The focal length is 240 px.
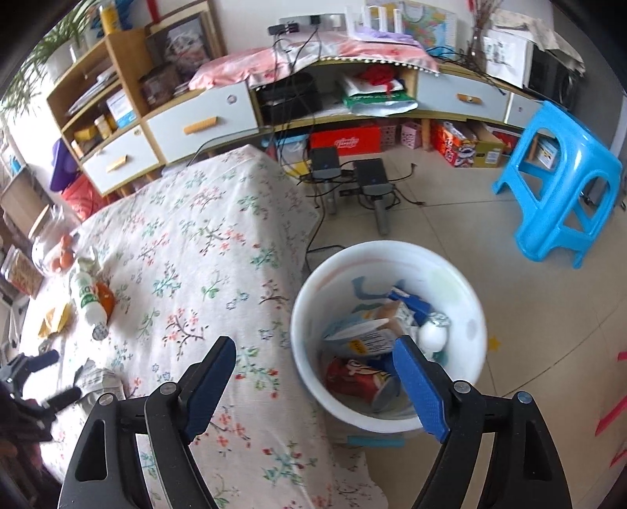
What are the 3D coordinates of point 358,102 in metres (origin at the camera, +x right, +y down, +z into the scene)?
(0.141, -0.562, 0.628)

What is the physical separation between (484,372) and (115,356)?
66.8 cm

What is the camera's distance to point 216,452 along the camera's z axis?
14.6 centimetres

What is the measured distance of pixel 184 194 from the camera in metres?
0.335

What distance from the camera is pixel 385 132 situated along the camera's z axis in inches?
32.43

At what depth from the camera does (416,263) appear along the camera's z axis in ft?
0.831

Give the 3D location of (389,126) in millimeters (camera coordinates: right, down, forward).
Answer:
(300, -604, 808)

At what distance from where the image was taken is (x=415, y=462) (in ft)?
1.122

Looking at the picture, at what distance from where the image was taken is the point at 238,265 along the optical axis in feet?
0.796

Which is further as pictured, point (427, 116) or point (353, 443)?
point (427, 116)

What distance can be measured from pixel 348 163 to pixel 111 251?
0.812 meters

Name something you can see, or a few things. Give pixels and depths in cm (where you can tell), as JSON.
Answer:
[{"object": "white bin", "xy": [476, 313], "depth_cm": 19.8}, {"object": "blue stool", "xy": [560, 183]}]

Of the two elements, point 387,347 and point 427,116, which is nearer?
point 387,347

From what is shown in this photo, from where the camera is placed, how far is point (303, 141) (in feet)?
2.594

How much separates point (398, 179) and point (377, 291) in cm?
62.2

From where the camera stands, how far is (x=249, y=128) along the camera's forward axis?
65.9cm

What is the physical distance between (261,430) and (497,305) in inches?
24.21

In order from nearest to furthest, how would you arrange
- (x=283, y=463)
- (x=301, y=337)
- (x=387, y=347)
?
(x=283, y=463)
(x=301, y=337)
(x=387, y=347)
